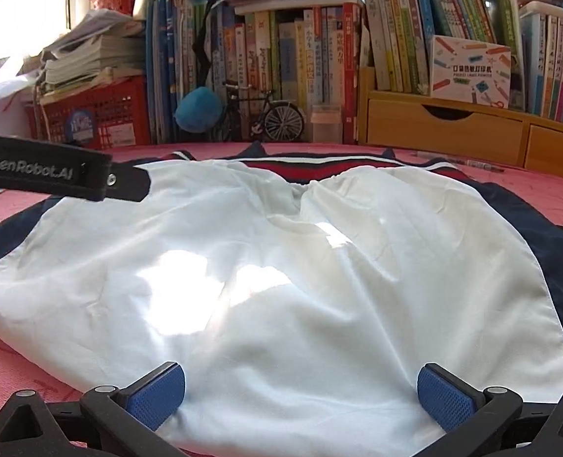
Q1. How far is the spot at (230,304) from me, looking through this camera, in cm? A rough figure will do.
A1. Around 17 centimeters.

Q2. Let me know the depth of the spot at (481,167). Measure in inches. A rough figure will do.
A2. Around 18 inches.

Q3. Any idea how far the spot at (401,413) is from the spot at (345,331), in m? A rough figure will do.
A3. Around 0.04 meters.

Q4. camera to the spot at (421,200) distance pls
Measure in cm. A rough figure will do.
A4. Around 23 centimeters.

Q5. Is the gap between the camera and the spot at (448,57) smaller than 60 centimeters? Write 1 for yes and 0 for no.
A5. 1

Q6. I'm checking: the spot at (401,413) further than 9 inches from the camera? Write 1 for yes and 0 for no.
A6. 0

